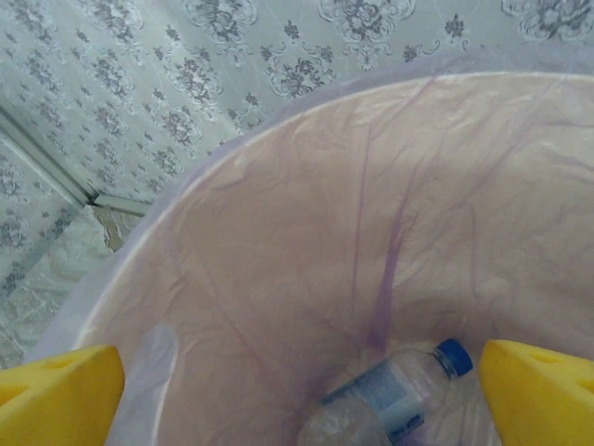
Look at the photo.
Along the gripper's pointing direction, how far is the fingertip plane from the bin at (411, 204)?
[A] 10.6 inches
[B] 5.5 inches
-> B
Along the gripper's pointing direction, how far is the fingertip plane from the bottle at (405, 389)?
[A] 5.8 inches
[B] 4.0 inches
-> A
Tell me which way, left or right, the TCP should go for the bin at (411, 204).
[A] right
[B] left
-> A
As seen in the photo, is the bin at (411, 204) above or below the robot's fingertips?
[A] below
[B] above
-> B
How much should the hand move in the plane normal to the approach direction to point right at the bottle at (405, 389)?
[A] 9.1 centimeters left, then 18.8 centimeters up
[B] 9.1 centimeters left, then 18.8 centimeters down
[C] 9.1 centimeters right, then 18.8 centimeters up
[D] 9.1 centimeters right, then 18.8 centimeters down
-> D
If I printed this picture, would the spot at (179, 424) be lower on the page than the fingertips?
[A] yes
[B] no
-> A
